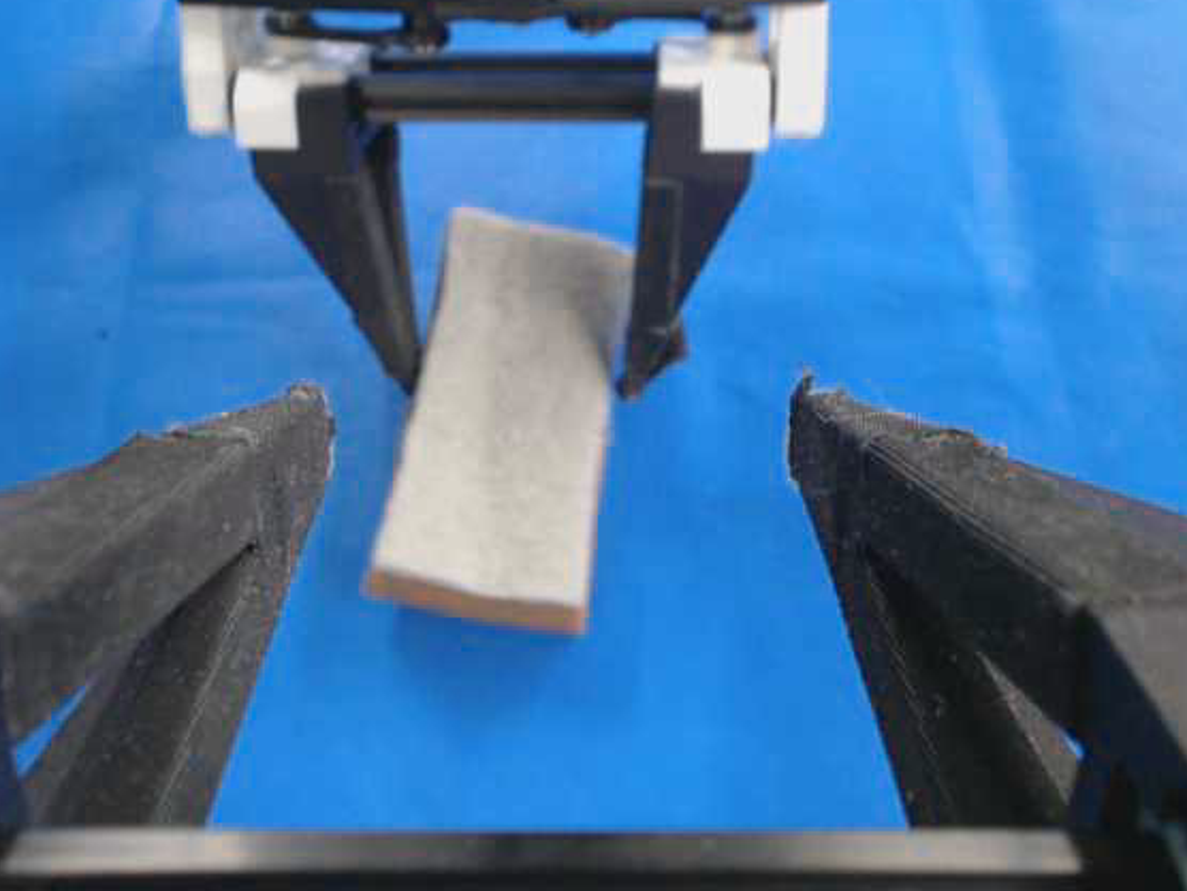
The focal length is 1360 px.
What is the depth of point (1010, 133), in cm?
40.1
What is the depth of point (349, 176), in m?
0.297
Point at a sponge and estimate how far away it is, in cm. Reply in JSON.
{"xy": [489, 516], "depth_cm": 33.6}
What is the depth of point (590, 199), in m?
0.410
